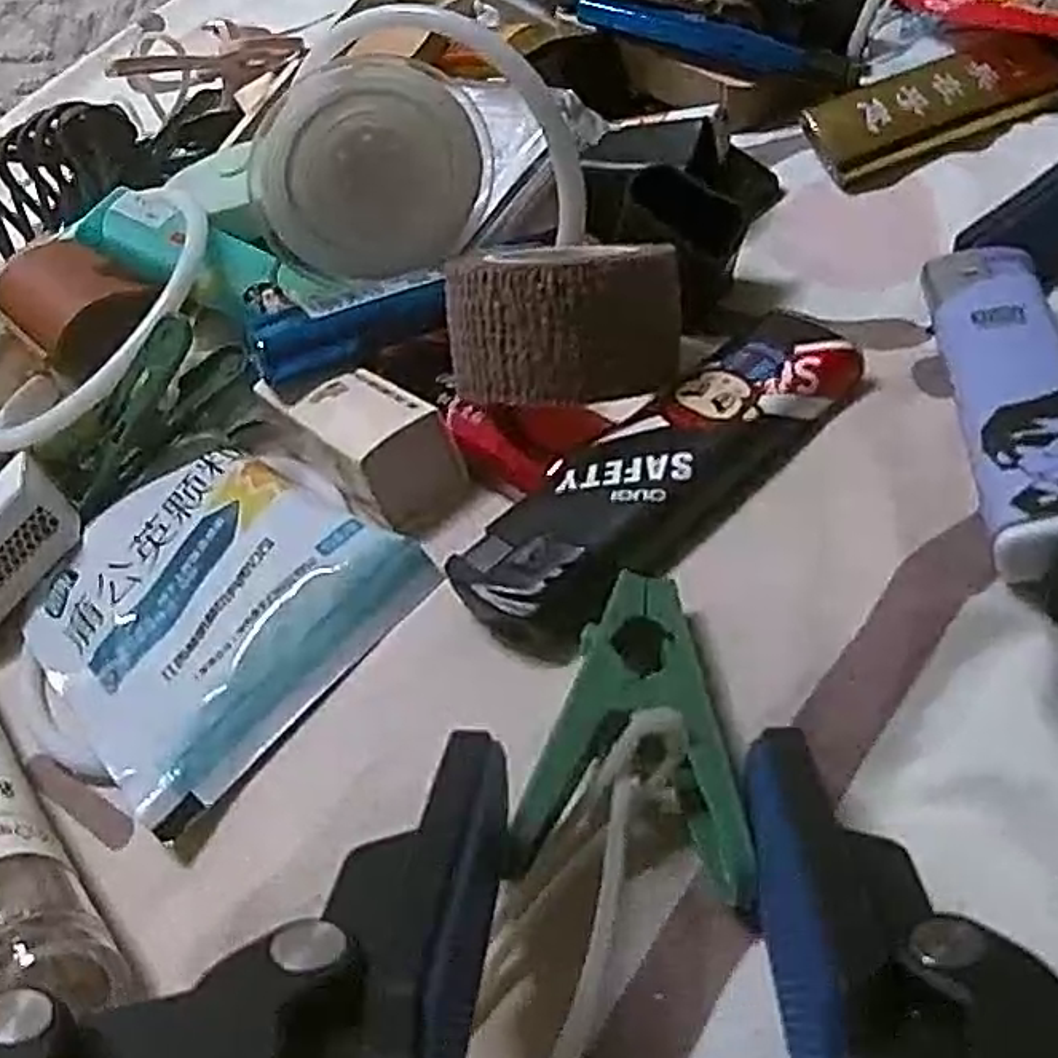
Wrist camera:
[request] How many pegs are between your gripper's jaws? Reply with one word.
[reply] One
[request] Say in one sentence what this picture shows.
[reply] A green clothes peg sits between the gripper's jaws, in front of a jumble of small household items on a pale, patterned cloth.
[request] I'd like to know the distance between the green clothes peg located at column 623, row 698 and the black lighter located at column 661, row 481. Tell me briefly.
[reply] Roughly 4.1 centimeters in a straight line.
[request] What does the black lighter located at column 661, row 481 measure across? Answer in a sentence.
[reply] I'd put it at 2.4 centimeters.
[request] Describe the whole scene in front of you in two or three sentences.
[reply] Many small items are piled on a pale cloth with pinkish-mauve markings, including a roll of brown textured tape, a black lighter with a cartoon face, a white and blue sachet with Chinese writing, and a purple lighter. Further back are a round translucent lid, a black coil, and a mix of other colourful objects. In the foreground, my black and blue jaws are on either side of a green clothes peg.
